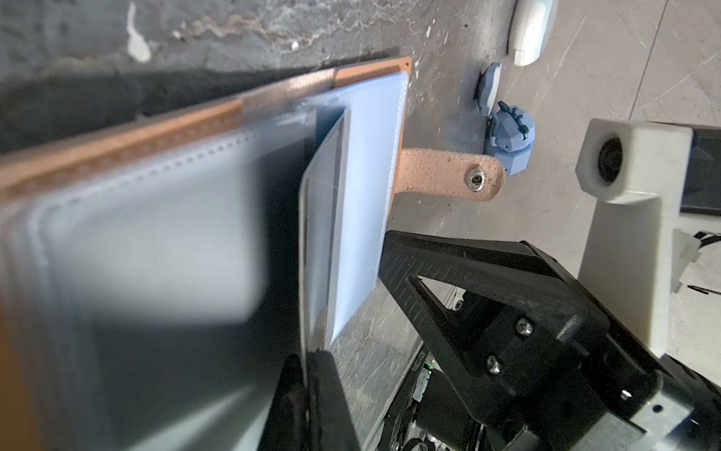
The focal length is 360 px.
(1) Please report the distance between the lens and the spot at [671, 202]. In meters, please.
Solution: About 0.151 meters.
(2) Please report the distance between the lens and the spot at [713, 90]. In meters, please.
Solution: About 0.562 meters.
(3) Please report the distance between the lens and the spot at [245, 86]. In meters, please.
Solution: About 0.072 meters.
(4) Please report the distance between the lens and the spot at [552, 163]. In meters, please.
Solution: About 0.654 meters.
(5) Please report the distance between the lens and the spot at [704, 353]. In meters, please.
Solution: About 0.628 meters.
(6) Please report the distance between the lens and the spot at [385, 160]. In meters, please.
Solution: About 0.142 meters.
